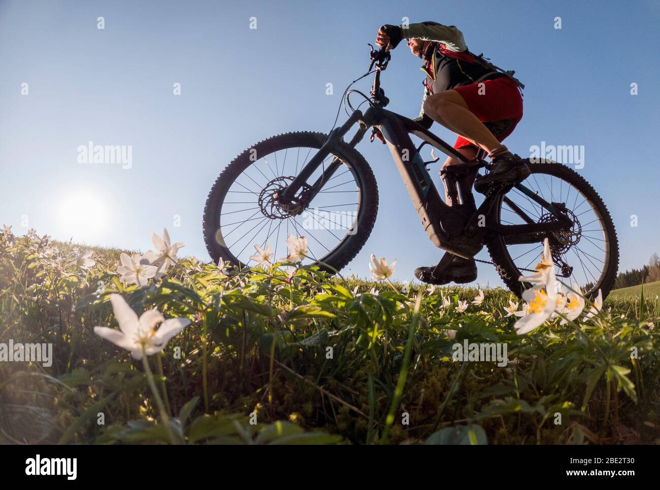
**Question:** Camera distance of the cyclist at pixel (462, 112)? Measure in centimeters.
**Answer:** It's 204.8 centimeters away.

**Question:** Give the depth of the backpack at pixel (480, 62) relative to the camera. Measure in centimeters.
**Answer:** It's about 218.5 centimeters away.

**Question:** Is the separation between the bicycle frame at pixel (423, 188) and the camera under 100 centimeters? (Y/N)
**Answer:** N

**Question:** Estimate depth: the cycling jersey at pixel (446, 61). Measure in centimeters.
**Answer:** The camera is 223.0 centimeters from the cycling jersey at pixel (446, 61).

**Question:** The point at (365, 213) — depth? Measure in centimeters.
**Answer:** Looks like 221.1 centimeters.

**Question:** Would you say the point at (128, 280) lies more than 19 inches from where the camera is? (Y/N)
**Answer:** Y

